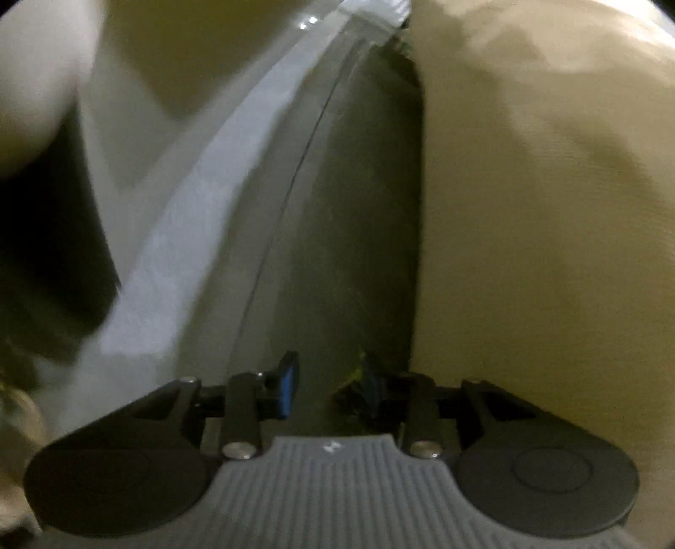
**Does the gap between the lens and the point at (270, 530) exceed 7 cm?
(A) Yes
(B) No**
B

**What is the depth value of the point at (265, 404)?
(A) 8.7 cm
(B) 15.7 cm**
A

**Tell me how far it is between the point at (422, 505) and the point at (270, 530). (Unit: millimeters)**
24 mm

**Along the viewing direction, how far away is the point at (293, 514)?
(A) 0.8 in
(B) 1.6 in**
B

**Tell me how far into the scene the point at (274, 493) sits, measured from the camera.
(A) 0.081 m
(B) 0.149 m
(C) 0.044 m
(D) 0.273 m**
C

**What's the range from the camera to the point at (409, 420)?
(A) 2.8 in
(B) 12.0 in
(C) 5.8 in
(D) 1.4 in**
A

